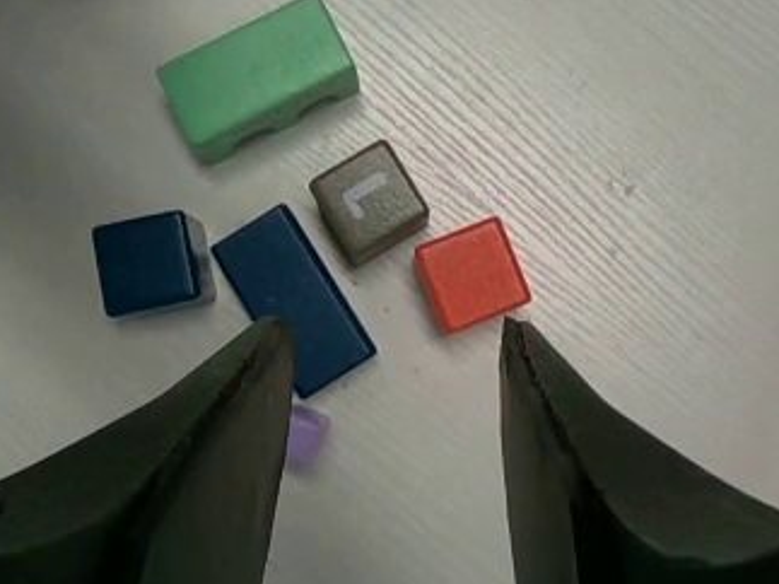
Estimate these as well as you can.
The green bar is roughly 3.5 cm across.
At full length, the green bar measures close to 5.9 cm.
